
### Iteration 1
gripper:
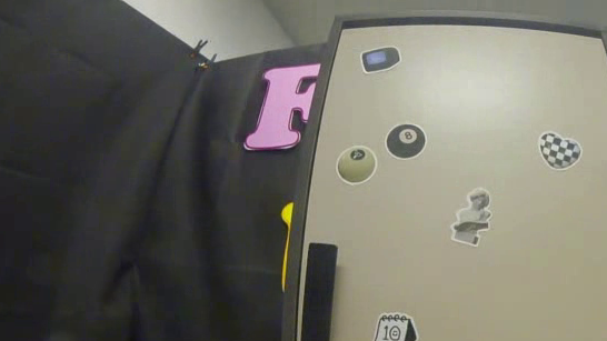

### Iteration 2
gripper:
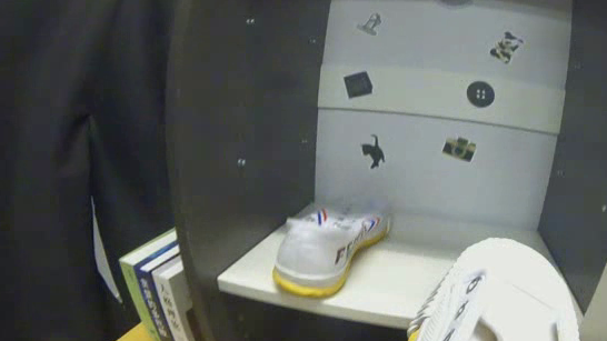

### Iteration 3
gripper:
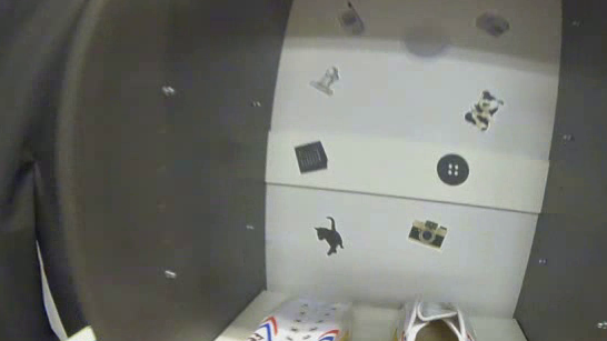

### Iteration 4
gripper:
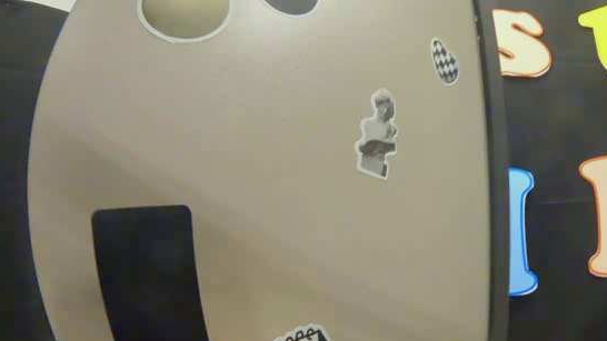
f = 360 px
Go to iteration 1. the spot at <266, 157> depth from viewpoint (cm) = 103.2
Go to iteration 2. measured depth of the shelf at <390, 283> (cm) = 31.3
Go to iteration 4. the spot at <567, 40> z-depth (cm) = 66.2
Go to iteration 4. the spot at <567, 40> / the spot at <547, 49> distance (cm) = 6.7
